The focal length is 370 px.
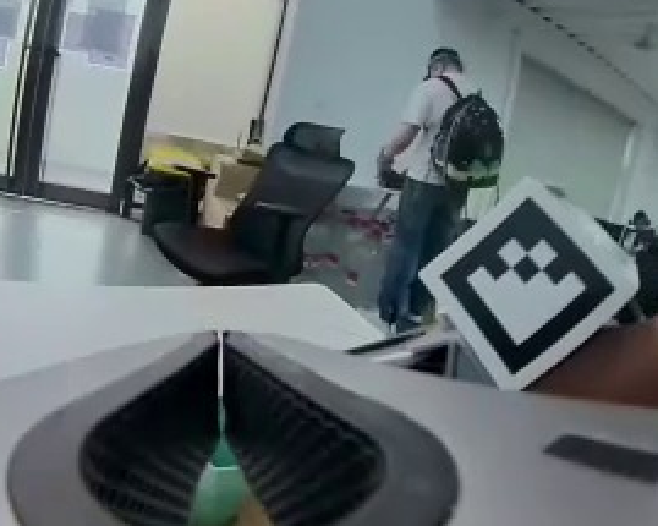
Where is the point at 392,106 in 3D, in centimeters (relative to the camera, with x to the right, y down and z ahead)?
(55.8, -122.0, 285.6)

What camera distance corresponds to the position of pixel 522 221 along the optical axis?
0.514 feet

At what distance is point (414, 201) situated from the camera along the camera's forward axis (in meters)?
2.11

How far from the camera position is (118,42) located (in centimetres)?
199.7

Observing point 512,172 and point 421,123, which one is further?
point 512,172

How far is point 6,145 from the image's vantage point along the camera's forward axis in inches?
76.25

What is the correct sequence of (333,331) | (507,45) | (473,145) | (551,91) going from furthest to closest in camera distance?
(551,91), (507,45), (473,145), (333,331)

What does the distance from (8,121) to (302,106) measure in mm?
2246

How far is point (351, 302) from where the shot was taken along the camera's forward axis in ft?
7.87

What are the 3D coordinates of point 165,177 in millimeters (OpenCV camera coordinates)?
(-1082, -544, 2252)

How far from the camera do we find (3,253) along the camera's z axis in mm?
1561

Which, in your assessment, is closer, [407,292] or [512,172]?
[407,292]

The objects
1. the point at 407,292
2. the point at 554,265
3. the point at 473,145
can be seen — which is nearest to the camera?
the point at 554,265

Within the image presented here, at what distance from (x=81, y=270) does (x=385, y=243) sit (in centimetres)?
178.3

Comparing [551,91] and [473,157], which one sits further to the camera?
[551,91]

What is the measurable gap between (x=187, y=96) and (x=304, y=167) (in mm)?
1367

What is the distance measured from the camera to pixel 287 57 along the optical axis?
2.36m

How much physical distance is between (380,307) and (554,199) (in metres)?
2.17

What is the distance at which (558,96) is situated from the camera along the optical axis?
12.581 ft

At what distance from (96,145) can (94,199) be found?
433 millimetres

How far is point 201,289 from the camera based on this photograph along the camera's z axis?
595 mm

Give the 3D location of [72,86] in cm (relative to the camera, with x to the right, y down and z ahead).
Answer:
(-181.1, -120.3, 199.0)

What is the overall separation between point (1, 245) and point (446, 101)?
2.67 meters
